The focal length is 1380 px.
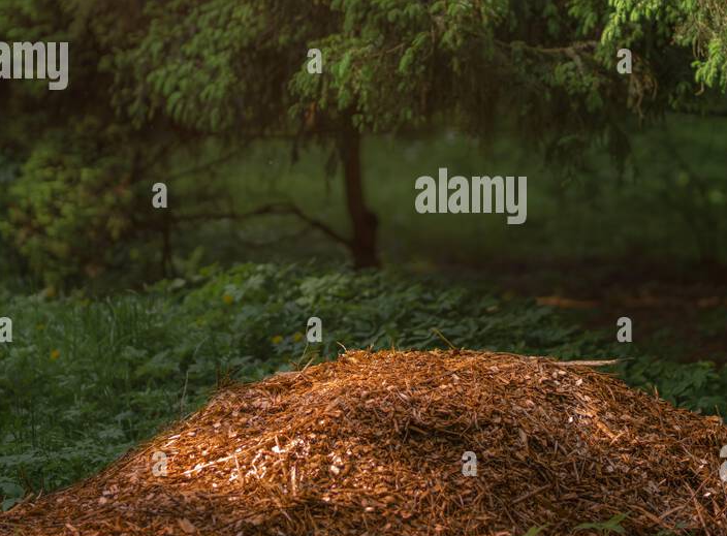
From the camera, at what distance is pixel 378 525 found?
20.9ft

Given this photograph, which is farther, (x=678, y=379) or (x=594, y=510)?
(x=678, y=379)

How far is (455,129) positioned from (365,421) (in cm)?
471

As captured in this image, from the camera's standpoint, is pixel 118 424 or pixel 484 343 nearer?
pixel 118 424

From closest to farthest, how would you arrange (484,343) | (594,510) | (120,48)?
(594,510) < (484,343) < (120,48)

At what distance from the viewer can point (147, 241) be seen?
1362 cm

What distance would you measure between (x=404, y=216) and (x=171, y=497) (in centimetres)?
1848

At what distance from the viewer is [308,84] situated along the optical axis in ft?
34.5

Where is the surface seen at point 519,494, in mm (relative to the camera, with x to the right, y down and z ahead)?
(749, 1084, 6613)

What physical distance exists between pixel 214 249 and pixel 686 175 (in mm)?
7824

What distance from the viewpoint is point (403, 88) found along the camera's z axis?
10.0 m

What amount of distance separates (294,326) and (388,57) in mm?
2067

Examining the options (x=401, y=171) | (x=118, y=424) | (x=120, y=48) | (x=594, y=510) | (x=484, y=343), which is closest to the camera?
(x=594, y=510)

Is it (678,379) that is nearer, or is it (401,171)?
(678,379)

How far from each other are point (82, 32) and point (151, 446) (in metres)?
6.61

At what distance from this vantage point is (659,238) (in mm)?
21019

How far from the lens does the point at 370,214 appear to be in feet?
49.2

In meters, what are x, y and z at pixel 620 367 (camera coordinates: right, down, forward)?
(1.77, 0.69, 9.48)

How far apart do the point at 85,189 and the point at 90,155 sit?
0.40 meters

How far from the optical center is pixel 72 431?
837cm

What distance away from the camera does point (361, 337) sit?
988 cm

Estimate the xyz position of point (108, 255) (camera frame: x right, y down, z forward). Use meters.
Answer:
(-2.40, -0.12, 13.34)

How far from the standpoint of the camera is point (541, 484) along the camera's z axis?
22.0 feet
